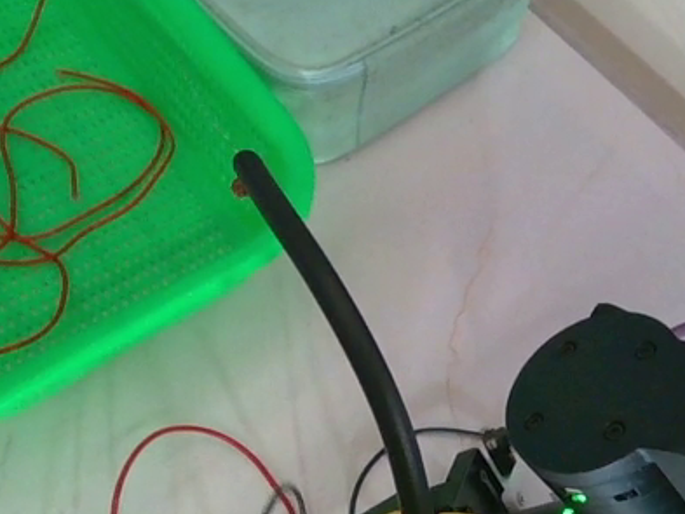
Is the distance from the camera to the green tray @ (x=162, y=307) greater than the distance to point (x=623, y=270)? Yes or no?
no
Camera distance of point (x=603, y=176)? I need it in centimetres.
The camera is 51.6 centimetres from point (x=603, y=176).
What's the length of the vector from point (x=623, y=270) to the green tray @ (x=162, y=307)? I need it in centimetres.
Approximately 32.0 centimetres.
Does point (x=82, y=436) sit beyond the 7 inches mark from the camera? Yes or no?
yes
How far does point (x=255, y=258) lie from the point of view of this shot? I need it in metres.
Around 0.356 metres.
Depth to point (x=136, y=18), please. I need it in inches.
Approximately 18.7 inches.
